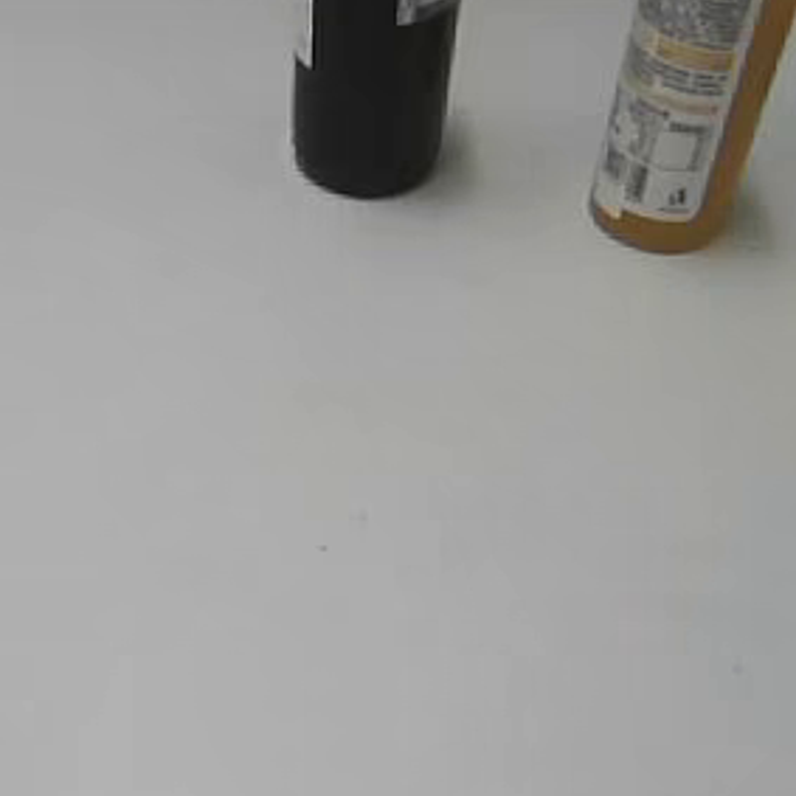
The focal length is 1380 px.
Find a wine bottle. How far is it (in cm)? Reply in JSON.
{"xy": [375, 54], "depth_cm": 50.5}
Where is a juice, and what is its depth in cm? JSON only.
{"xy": [698, 77], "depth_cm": 47.3}
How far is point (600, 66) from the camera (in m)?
0.62
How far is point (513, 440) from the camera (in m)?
0.47
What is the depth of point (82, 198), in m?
0.55
